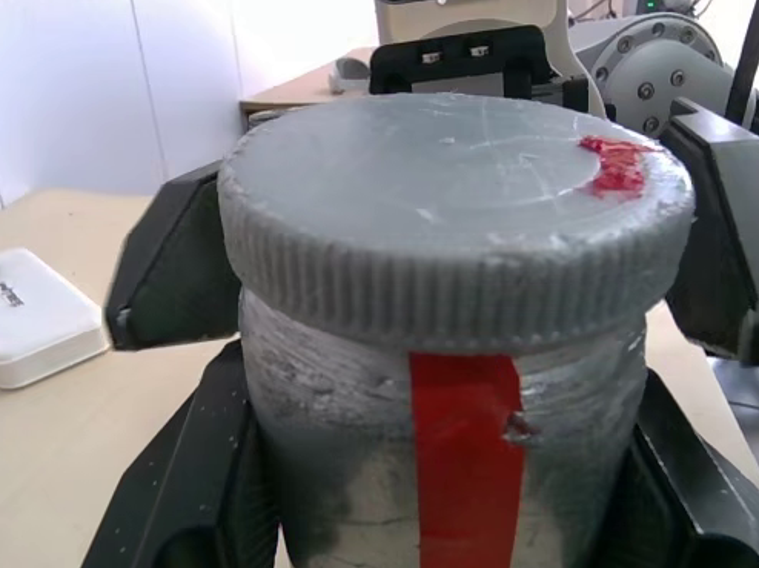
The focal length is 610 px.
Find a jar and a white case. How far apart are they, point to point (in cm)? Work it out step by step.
Jar: at (469, 525), depth: about 6.2 cm
White case: at (19, 315), depth: about 39.5 cm
Gap in the image plane: about 24.3 cm
Depth gap = 39.5 - 6.2 = 33.3 cm
Total distance = sqrt(gap in the image plane^2 + depth gap^2) = sqrt(24.3^2 + 33.3^2) = 41.2 cm
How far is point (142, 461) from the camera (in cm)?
6.6
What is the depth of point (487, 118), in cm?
7.6
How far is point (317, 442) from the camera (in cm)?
6.3
